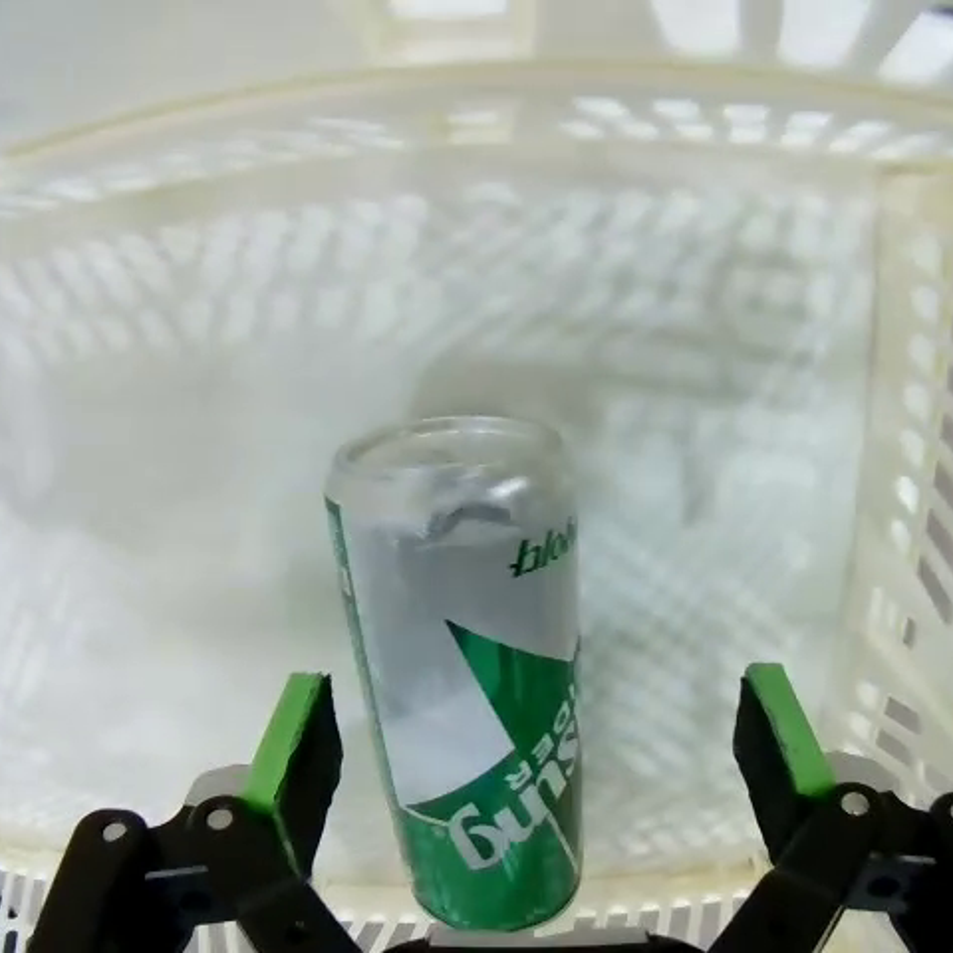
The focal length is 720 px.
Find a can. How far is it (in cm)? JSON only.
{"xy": [451, 507], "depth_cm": 13.0}
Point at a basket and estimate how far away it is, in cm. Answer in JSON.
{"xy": [822, 267], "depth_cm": 16.2}
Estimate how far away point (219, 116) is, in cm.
6.9
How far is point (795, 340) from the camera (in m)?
0.17
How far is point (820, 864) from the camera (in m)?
0.08
